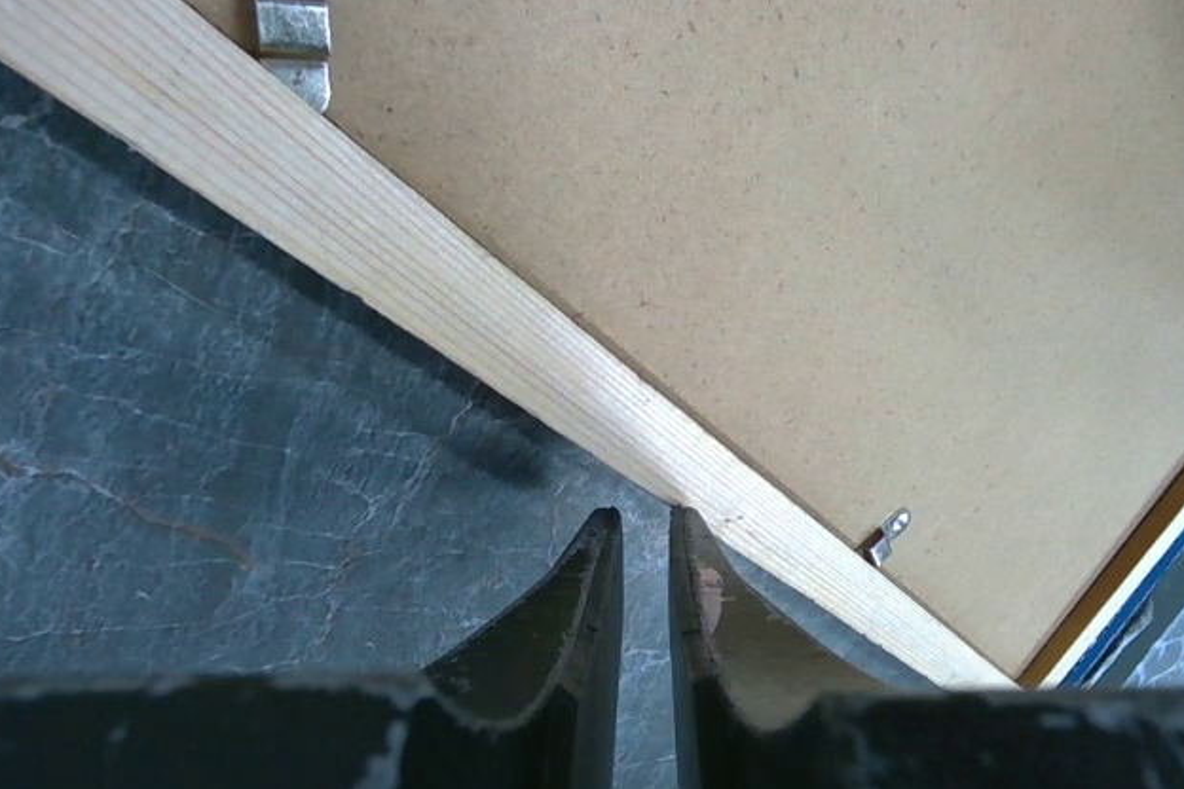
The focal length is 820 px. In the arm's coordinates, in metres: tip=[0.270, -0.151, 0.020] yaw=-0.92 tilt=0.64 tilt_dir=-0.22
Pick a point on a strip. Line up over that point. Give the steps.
Strip: at (88, 29)
Going straight down, the gripper lands at: (602, 484)
Offset right in the picture ≈ -0.063 m
Offset up in the picture ≈ 0.083 m
Picture right, in the arm's axes = (cos(yaw), sin(yaw)) = (cos(-0.92), sin(-0.92)) = (0.606, -0.796)
Picture up, in the arm's axes = (-sin(yaw), cos(yaw)) = (0.796, 0.606)
Move = offset right · picture right + offset up · picture up = -0.063 · (0.606, -0.796) + 0.083 · (0.796, 0.606) = (0.028, 0.100) m
New position = tip + move = (0.270, -0.151) + (0.028, 0.100) = (0.298, -0.051) m
Distance to move = √(0.028² + 0.100²) = 0.104 m
Lined up to begin with (within 0.02 m)? 0.104 ≥ 0.02, so no
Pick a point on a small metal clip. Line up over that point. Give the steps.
Small metal clip: at (877, 547)
Going straight down, the gripper lands at: (602, 484)
Offset right in the picture ≈ 0.069 m
Offset up in the picture ≈ -0.035 m
Picture right, in the arm's axes = (cos(yaw), sin(yaw)) = (cos(-0.92), sin(-0.92)) = (0.606, -0.796)
Picture up, in the arm's axes = (-sin(yaw), cos(yaw)) = (0.796, 0.606)
Move = offset right · picture right + offset up · picture up = 0.069 · (0.606, -0.796) + (-0.035) · (0.796, 0.606) = (0.014, -0.076) m
New position = tip + move = (0.270, -0.151) + (0.014, -0.076) = (0.284, -0.227) m
Distance to move = √(0.014² + (-0.076)²) = 0.077 m
Lined up to begin with (within 0.02 m)? 0.077 ≥ 0.02, so no
